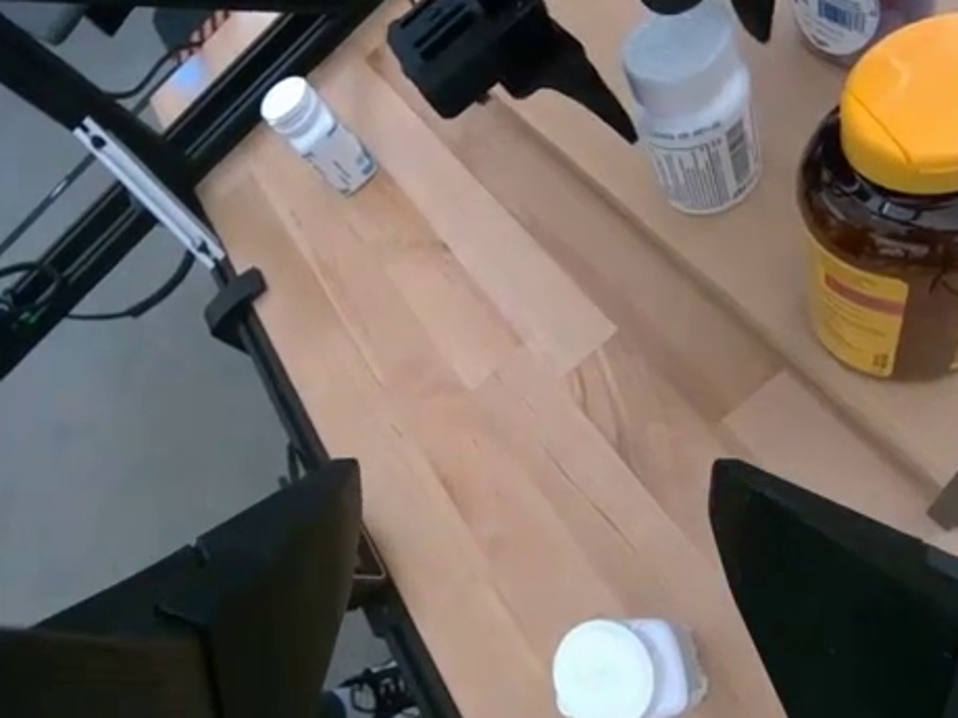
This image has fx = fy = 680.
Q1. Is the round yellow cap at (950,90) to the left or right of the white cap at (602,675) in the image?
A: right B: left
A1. A

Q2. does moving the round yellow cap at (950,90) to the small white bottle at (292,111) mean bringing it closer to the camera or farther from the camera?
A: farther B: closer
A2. A

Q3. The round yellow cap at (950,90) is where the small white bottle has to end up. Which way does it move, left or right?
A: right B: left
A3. A

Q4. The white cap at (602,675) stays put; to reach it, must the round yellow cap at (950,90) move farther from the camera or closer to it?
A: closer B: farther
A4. B

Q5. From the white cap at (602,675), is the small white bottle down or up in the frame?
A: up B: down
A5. A

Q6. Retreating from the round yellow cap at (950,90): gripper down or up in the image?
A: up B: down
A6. B

